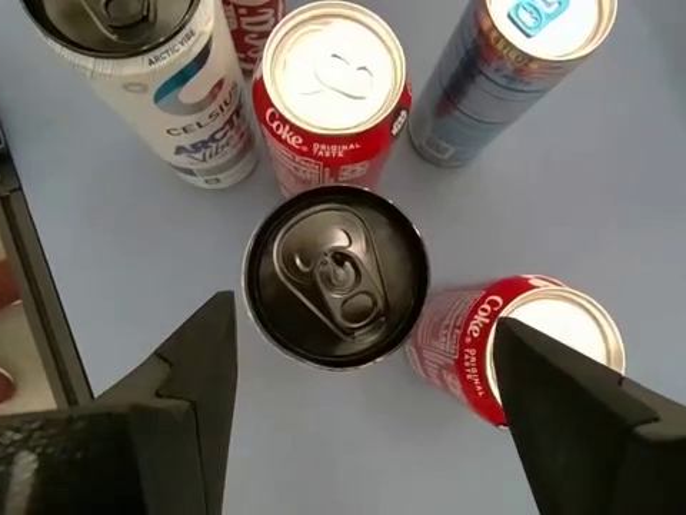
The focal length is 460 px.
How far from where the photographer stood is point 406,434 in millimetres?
275

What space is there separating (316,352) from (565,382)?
71 mm

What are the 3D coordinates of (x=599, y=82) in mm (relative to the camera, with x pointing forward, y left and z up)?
(314, -176, 120)

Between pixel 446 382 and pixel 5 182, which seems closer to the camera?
pixel 446 382

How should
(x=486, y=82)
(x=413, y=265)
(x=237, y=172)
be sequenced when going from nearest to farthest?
(x=413, y=265) → (x=486, y=82) → (x=237, y=172)

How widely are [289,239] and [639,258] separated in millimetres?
271

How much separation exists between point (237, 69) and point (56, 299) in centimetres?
17.6

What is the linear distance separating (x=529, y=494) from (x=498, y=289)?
16.9cm

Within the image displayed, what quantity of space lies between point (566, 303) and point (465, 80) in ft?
0.348

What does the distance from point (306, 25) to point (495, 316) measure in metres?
0.131

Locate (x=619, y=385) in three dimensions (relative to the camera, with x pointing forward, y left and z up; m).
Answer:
(0.072, -0.044, -0.020)

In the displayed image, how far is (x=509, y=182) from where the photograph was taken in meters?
0.301

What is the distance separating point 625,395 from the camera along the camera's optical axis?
0.068 meters

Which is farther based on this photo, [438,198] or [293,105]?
[438,198]

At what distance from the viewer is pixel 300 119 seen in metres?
0.171

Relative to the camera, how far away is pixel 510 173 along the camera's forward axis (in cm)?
30.2

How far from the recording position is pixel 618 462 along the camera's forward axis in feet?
0.205

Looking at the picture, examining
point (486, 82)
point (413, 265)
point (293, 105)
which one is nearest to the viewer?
point (413, 265)

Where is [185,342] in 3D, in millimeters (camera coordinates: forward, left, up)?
(83, 28, -15)

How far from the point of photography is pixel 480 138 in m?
0.247

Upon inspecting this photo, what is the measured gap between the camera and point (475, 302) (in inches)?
7.12

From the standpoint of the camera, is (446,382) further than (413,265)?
Yes

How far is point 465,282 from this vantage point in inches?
11.45
